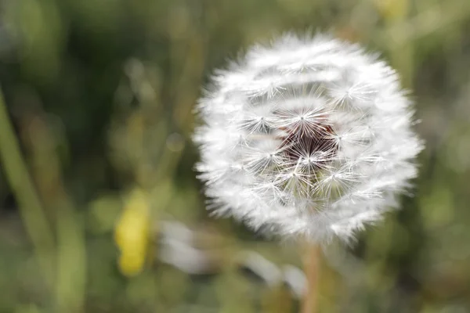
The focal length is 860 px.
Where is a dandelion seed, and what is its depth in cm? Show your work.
Pixel: (307, 139)
Edge pixels: (197, 142), (415, 134)
Span in the image = √((415 - 197)² + (142 - 134)²) = 218 px
Actual span ≈ 4.4 cm
Distance from the camera = focal length × actual span / span in the image = 860 × 4.4 / 218 = 17.4 cm
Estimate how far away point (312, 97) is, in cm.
17.7
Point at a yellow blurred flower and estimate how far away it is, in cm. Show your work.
Pixel: (133, 233)
Edge pixels: (129, 275), (138, 188)
Span in the image = √((138 - 129)² + (275 - 188)²) = 87 px
Actual span ≈ 2.1 cm
Distance from the camera = focal length × actual span / span in the image = 860 × 2.1 / 87 = 20.8 cm
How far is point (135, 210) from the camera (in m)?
0.216
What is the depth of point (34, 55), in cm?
27.9
